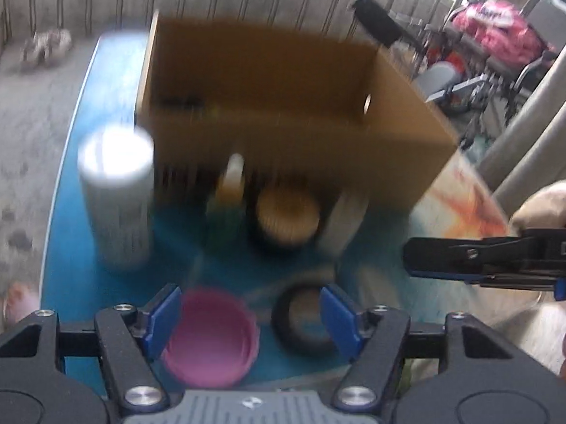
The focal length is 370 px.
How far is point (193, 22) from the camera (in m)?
0.38
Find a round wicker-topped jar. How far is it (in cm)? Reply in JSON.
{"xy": [286, 215], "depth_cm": 29.2}
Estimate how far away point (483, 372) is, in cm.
5.8
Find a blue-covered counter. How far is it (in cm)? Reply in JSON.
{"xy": [72, 207], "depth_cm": 29.1}
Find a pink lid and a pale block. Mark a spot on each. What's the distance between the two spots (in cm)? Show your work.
Pink lid: at (209, 339), depth ≈ 24.5 cm
Pale block: at (343, 222), depth ≈ 30.7 cm
Difference across the image ≈ 13.5 cm
Depth difference = 30.7 − 24.5 = 6.2 cm
Distance = √(difference across the image² + depth difference²) = √(13.5² + 6.2²) = 14.9 cm
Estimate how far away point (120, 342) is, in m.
0.08
